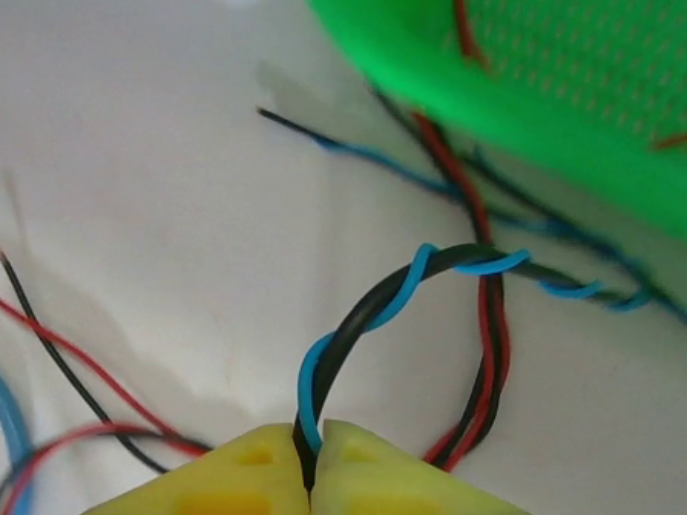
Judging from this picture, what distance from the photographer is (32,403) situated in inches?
10.31

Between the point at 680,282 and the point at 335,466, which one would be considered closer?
the point at 335,466

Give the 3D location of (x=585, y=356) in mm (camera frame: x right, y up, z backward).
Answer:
(94, -39, -243)

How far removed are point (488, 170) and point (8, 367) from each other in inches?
9.08

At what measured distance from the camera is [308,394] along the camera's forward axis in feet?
0.297

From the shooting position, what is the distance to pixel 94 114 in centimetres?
27.9

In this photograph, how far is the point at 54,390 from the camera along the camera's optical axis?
26.2cm

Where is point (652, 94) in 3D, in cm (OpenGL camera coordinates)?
(12.5, 6.7, -25.1)

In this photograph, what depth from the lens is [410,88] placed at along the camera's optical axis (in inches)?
6.57

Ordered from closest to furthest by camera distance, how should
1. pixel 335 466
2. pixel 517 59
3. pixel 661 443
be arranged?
pixel 335 466 → pixel 661 443 → pixel 517 59

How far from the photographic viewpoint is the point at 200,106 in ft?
0.899

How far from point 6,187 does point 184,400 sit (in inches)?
5.34

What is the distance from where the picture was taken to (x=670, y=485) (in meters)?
0.234

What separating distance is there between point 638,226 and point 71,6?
28.1 centimetres

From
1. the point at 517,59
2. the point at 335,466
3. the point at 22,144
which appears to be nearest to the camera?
the point at 335,466

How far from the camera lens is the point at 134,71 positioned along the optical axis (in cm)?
28.0

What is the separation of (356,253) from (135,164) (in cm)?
11.1

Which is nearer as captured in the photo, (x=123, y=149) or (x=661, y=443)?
(x=661, y=443)

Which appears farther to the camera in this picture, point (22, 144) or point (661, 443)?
point (22, 144)

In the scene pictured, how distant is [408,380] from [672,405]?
9.9 centimetres

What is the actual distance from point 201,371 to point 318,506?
0.650ft

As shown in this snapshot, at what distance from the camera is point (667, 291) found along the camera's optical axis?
243 mm

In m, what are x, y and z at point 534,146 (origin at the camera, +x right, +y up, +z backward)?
(0.050, 0.029, -0.161)
